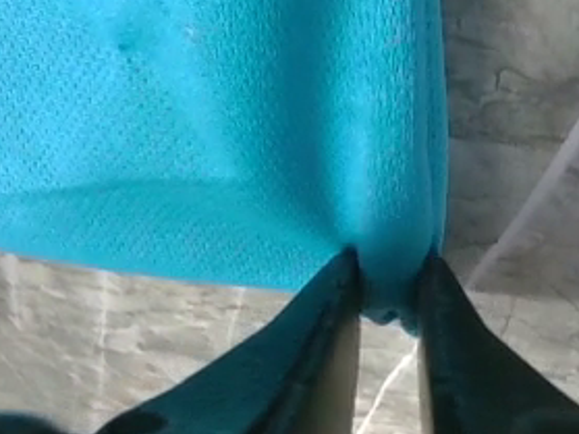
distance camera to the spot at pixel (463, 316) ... 110 millimeters
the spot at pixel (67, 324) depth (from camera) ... 250 millimeters
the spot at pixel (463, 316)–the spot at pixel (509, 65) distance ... 35 millimeters
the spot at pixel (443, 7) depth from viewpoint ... 106 millimeters
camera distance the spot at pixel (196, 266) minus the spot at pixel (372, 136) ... 50 millimeters
